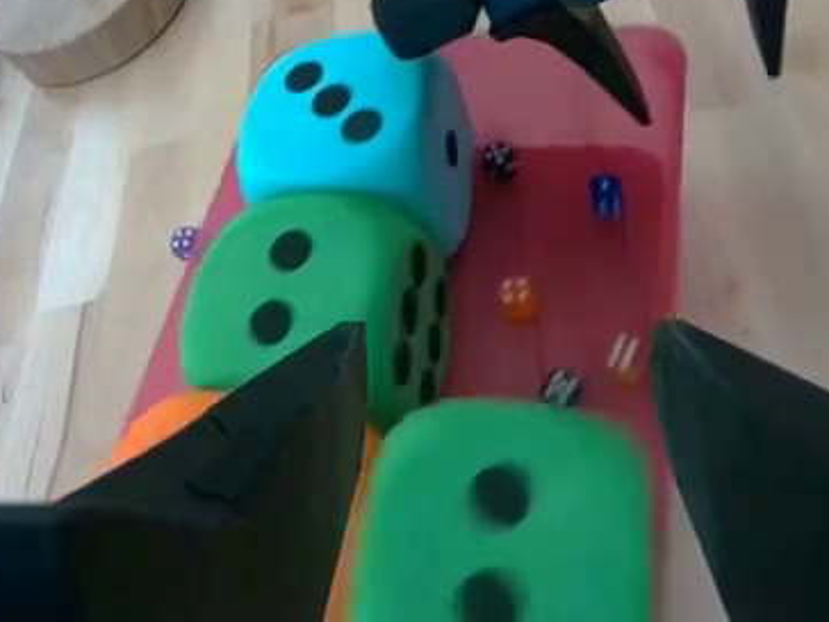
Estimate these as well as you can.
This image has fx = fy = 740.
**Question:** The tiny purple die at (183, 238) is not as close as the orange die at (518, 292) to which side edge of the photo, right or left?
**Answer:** right

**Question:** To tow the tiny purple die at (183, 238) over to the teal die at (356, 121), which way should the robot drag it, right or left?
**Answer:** right

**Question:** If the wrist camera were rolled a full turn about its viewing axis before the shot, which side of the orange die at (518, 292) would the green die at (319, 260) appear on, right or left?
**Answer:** left

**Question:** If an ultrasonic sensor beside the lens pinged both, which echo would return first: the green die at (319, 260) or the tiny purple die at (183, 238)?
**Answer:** the green die

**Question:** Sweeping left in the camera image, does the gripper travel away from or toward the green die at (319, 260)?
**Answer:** toward

